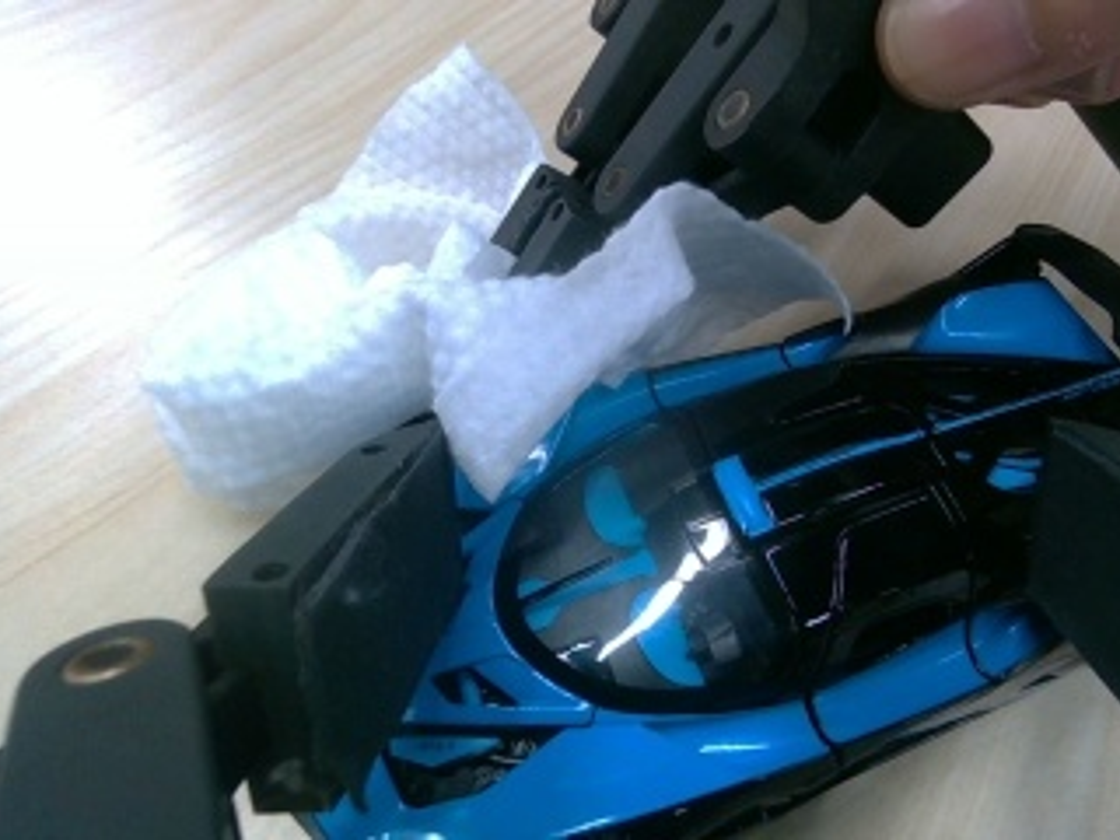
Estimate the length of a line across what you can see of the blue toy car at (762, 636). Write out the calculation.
Real size ≈ 6.3 cm
Edges: (637, 376), (833, 783)
Size in pixels = √((833 - 637)² + (783 - 376)²) = 452 px
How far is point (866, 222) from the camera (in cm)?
19.0
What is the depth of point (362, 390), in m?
0.110
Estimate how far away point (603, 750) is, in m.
0.088
